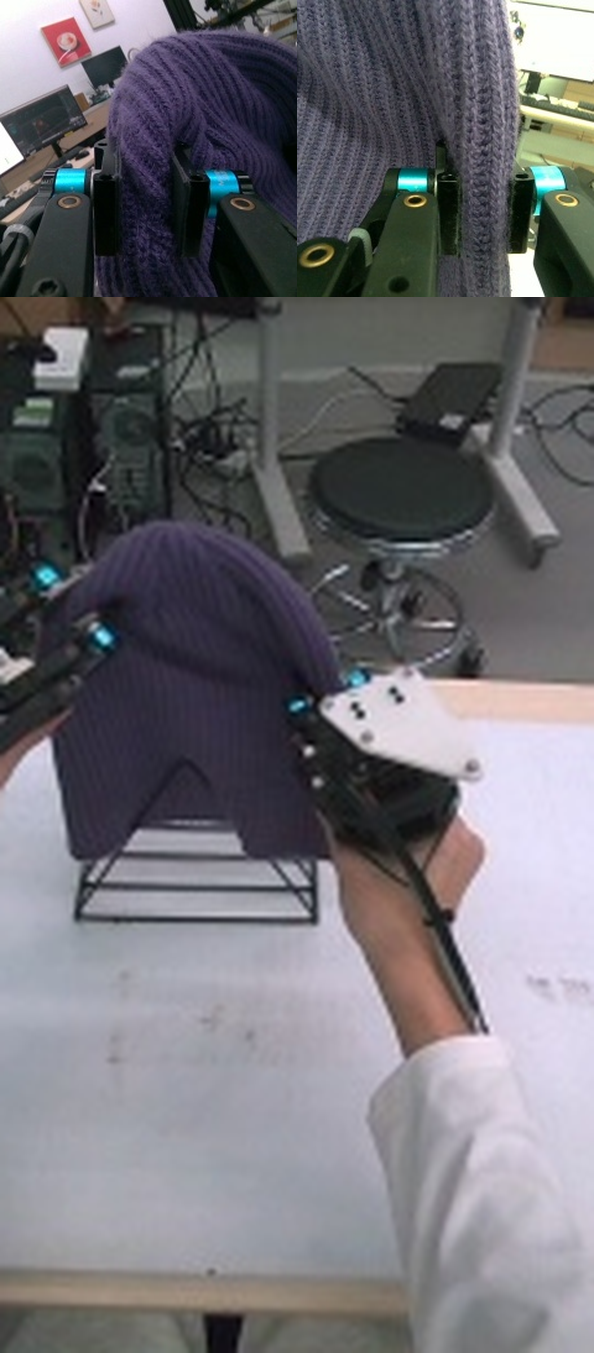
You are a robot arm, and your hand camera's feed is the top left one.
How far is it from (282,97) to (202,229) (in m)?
0.110

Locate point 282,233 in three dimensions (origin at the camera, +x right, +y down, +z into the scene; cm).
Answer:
(3.0, 1.9, 6.4)

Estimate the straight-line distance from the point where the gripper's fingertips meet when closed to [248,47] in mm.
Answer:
78

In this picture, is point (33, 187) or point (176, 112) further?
point (33, 187)

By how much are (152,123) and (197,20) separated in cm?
139.9

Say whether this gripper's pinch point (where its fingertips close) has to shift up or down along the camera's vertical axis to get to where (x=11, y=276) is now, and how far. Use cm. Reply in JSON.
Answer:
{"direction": "down", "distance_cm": 1.9}

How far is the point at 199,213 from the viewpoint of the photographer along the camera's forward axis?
0.272 feet

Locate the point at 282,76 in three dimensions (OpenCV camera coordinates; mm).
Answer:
(72, -39, 155)

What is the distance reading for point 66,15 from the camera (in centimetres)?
318.2

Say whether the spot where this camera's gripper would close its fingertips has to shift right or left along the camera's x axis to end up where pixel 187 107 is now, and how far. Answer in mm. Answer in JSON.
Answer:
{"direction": "right", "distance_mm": 19}

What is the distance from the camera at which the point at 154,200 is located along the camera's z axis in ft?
0.283

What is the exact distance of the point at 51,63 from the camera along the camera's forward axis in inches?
119.92

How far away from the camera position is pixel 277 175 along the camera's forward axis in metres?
0.162

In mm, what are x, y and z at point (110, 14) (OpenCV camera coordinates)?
(-512, -1805, 3559)

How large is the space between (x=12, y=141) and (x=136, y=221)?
5.608 ft

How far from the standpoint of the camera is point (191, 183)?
0.266ft

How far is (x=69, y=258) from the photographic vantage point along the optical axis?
5.2 centimetres

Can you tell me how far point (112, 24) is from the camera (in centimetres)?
357.1

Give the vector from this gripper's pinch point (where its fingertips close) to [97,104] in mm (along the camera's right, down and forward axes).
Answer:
(-559, -486, 2770)

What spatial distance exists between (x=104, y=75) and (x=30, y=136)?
1.805 m

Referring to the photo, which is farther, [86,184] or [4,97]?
[4,97]

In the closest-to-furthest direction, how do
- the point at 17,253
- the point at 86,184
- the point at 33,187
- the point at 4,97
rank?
1. the point at 17,253
2. the point at 86,184
3. the point at 33,187
4. the point at 4,97

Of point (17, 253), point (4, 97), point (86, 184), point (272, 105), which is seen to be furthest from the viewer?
point (4, 97)

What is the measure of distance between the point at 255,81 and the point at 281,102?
0.86 inches

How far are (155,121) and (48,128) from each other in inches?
72.93

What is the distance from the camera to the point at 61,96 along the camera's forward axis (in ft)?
6.075
